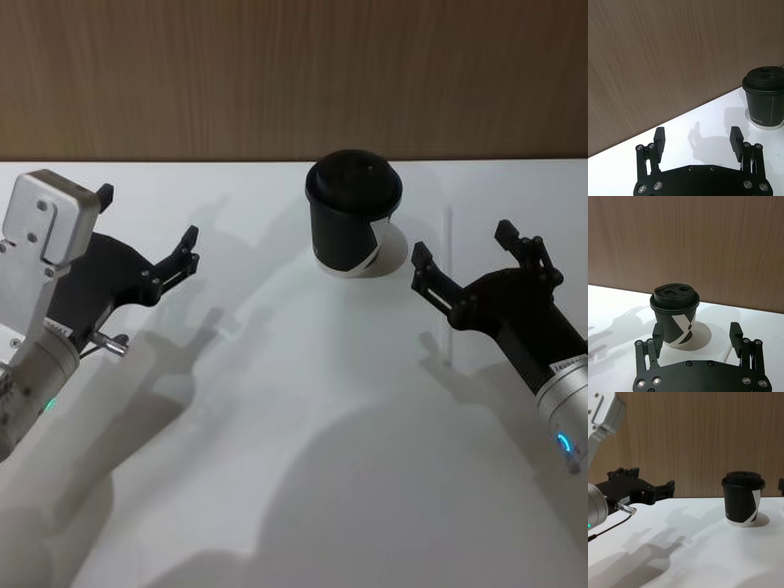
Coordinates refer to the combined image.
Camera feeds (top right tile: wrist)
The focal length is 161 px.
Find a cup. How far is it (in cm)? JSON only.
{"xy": [770, 98], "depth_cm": 26.4}
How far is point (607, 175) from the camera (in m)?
0.299
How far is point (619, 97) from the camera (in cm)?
33.6
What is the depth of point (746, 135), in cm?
31.4
